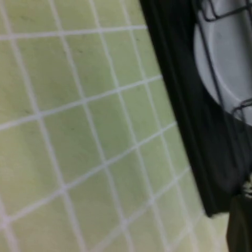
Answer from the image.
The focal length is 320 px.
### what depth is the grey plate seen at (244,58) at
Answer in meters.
0.30m

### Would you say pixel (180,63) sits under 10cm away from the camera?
No

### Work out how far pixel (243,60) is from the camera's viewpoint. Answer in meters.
0.30m

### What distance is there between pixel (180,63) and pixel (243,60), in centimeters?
7cm

